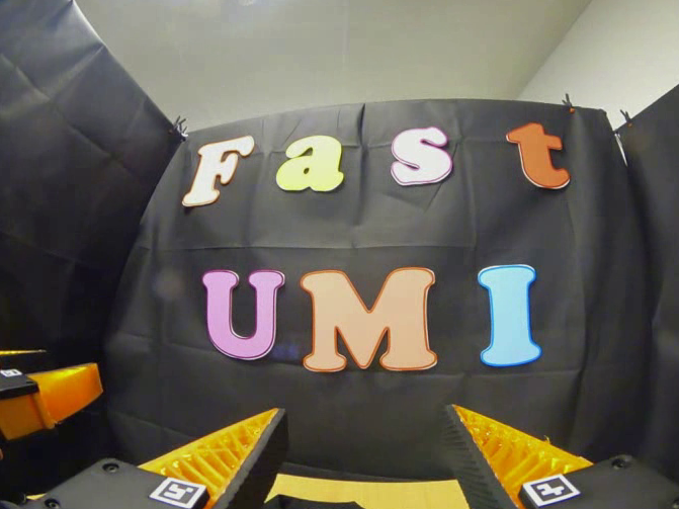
How long would a straight line from pixel (318, 143) to pixel (329, 216) be (centimetres)? Format: JSON
=> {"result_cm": 34.8}
Can you tell how far pixel (329, 216) is from the camera (centimetres)? Format: JSON
=> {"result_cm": 103.0}
camera to pixel (318, 143) distance pls
Answer in centimetres. Format: JSON
=> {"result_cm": 115.2}
Pixel (627, 311) further away than pixel (100, 266)? Format: JSON
=> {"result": false}
What's nearer the camera in this picture, pixel (347, 394) or pixel (219, 215)? Format: JSON
=> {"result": "pixel (347, 394)"}
Compute the depth of pixel (128, 105) in camera coordinates. Answer in centimetres. Format: JSON
=> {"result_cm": 90.5}
